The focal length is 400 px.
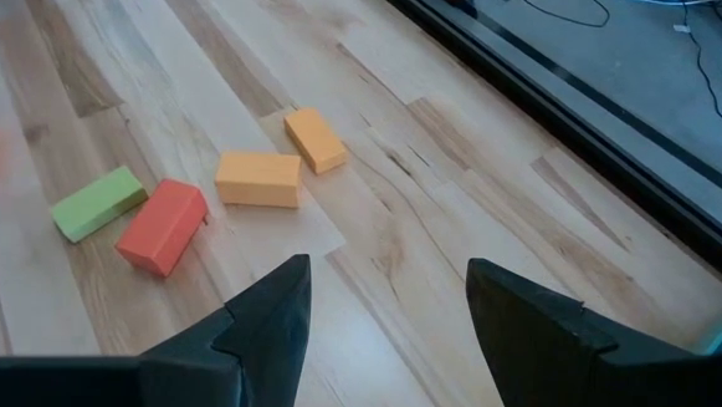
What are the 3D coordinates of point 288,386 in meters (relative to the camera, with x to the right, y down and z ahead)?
(-0.015, 0.038, 0.083)

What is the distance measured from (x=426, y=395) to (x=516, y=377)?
7.43 inches

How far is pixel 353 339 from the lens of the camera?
0.267 m

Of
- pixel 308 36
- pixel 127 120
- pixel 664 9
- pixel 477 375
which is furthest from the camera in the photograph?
pixel 664 9

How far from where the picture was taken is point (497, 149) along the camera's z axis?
37.1 centimetres

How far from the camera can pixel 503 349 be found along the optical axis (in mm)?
87

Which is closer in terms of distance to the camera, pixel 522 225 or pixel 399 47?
pixel 522 225

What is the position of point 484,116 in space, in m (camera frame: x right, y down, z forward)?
(0.119, -0.084, 0.394)

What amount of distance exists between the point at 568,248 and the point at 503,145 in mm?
109

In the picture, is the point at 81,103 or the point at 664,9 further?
the point at 664,9

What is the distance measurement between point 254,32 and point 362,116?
0.555ft

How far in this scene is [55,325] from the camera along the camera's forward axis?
256 millimetres

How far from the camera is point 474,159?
0.362m

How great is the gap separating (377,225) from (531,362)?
242 millimetres

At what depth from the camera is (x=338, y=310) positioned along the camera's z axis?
0.909 feet

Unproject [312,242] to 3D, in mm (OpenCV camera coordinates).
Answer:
(-37, 29, 305)

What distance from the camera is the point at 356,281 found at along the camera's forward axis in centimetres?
29.0

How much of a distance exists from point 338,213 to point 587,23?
2.414 meters

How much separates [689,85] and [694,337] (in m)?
2.213

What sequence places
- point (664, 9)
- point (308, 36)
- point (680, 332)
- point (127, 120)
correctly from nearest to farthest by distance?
1. point (680, 332)
2. point (127, 120)
3. point (308, 36)
4. point (664, 9)

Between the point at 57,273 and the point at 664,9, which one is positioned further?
the point at 664,9

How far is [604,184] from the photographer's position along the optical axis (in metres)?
0.357

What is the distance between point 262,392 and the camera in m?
0.068
